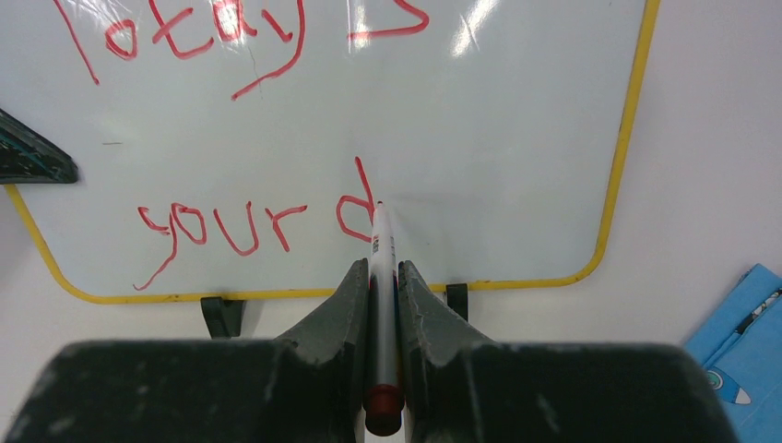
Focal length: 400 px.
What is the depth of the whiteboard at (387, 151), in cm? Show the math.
Real span: about 32.1 cm
Edges: (65, 151), (624, 151)
Apparent span = 624 - 65 = 559 px
Depth = focal length * real span / apparent span = 400 * 32.1 / 559 = 23.0 cm
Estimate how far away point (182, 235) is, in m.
0.251
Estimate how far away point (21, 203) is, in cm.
24.3
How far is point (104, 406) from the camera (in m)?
0.031
